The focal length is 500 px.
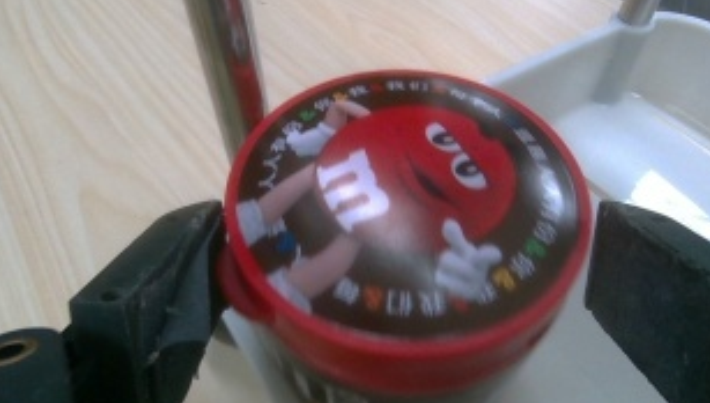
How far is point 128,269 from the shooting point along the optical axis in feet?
0.227

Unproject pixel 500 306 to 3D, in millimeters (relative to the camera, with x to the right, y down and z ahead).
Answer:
(21, 15, 72)

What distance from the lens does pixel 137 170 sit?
243 millimetres

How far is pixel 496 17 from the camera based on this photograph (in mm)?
327

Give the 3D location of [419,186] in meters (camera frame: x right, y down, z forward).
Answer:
(0.011, -0.003, 0.085)

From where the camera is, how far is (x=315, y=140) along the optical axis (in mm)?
91

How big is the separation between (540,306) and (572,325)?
0.096 meters

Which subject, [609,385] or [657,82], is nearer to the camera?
[609,385]

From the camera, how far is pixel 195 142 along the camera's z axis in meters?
0.255

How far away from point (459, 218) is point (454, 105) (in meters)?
0.027

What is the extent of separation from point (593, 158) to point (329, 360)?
6.47 inches

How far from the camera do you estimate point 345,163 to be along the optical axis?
88 millimetres

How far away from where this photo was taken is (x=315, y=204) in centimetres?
8.3

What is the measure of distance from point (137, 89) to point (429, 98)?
23.0 cm

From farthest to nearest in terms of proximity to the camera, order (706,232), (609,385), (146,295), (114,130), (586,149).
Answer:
1. (114,130)
2. (586,149)
3. (706,232)
4. (609,385)
5. (146,295)

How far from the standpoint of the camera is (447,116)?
9.5cm

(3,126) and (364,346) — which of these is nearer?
(364,346)
